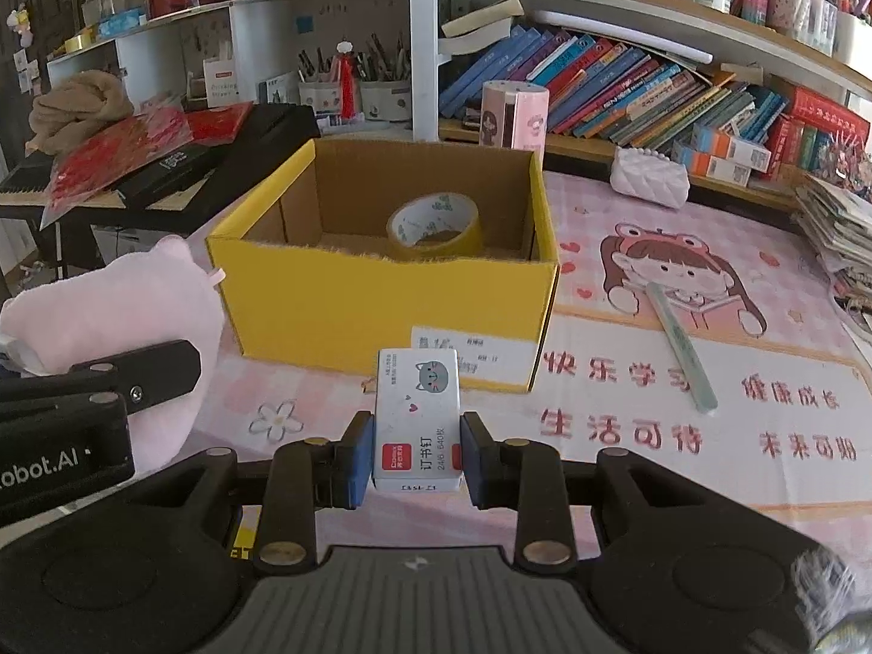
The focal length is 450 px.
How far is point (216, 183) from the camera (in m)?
0.61
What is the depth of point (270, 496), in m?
0.07
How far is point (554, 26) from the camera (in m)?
0.62
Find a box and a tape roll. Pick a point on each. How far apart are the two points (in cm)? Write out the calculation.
Box: pixel (314, 292), depth: about 30.2 cm
Tape roll: pixel (438, 224), depth: about 42.0 cm
Offset in the image plane: about 11.5 cm
Depth offset = 42.0 - 30.2 = 11.8 cm
Total distance = sqrt(offset in the image plane^2 + depth offset^2) = sqrt(11.5^2 + 11.8^2) = 16.5 cm
